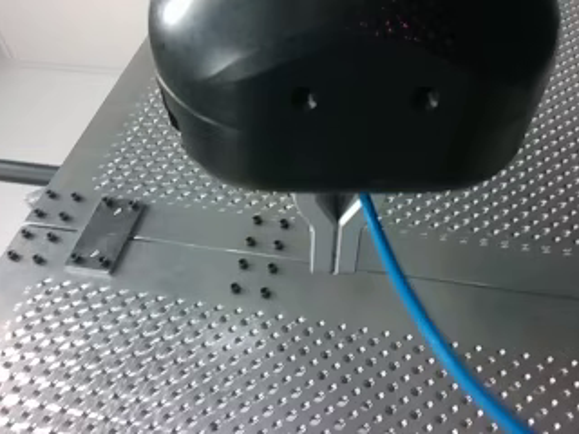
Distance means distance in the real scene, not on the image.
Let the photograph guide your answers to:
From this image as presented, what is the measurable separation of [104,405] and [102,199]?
0.243 metres

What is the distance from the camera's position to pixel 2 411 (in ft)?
1.529

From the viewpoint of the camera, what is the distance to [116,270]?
55.9 cm

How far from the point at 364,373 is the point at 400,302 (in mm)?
81

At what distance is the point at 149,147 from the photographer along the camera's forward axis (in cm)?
68.4

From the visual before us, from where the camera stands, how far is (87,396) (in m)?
0.470

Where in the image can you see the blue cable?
[418,326]

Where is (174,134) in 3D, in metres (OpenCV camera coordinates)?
(-0.145, -0.104, 0.698)

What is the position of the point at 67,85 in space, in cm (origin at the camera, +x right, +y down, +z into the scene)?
(-76.3, -45.1, 192.1)

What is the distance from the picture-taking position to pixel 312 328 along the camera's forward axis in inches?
19.88

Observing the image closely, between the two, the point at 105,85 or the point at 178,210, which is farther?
the point at 105,85

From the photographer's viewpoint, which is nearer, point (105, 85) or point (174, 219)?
point (174, 219)

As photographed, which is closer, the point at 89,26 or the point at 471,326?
the point at 471,326

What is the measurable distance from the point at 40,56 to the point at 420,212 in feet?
5.919

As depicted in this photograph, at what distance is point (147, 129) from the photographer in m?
0.707

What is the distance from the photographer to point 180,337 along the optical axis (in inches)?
19.88

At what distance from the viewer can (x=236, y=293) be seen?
533mm

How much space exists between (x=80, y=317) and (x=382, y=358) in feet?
0.944
